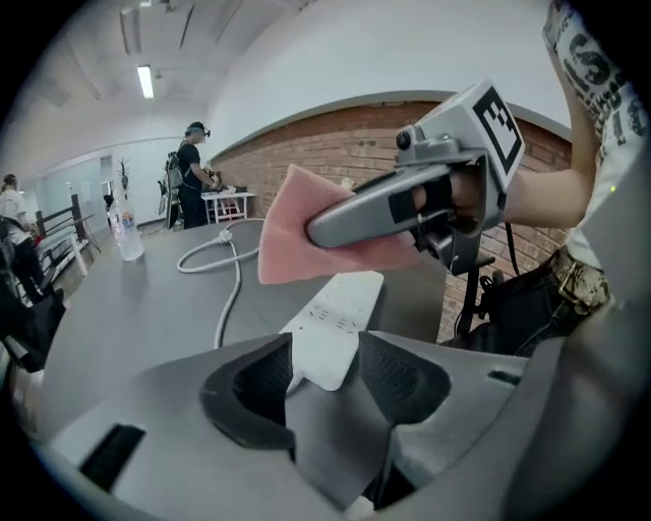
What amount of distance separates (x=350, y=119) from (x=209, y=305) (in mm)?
1128

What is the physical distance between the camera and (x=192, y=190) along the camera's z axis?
136.1cm

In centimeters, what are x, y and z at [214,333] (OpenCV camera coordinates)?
(-15.0, 10.1, 16.8)

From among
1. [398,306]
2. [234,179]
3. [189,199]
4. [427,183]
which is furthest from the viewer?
[234,179]

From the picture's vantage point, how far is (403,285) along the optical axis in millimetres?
322

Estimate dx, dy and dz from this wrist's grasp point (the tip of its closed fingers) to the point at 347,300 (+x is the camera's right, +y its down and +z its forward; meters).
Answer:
(0.023, 0.010, 0.112)

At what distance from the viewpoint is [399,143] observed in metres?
0.126

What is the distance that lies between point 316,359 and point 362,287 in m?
0.147

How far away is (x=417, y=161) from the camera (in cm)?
11.6

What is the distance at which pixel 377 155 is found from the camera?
73.2 cm

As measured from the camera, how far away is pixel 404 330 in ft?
0.694

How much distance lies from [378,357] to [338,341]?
0.097 meters

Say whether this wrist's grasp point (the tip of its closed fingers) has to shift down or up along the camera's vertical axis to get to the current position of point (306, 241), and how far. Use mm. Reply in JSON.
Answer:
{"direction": "up", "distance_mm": 67}

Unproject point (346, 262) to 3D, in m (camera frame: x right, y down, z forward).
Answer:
(0.018, 0.003, 0.132)

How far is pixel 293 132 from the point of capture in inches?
42.51

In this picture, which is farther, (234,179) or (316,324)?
(234,179)

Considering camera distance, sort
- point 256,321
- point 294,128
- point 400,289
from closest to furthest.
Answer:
point 256,321, point 400,289, point 294,128

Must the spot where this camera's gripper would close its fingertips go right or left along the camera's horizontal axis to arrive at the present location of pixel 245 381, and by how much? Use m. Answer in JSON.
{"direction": "left", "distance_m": 0.040}

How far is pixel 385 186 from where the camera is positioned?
104 millimetres

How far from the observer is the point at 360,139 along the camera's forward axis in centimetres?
76.2

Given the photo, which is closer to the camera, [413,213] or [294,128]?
[413,213]

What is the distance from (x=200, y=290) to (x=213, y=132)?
405.3 centimetres

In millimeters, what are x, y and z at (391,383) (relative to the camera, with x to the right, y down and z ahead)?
(32, 61, 60)

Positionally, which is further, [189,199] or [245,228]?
[189,199]

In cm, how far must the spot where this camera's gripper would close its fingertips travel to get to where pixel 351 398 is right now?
9.4

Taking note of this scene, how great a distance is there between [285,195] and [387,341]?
0.385ft

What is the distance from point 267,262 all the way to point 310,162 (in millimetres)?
1185
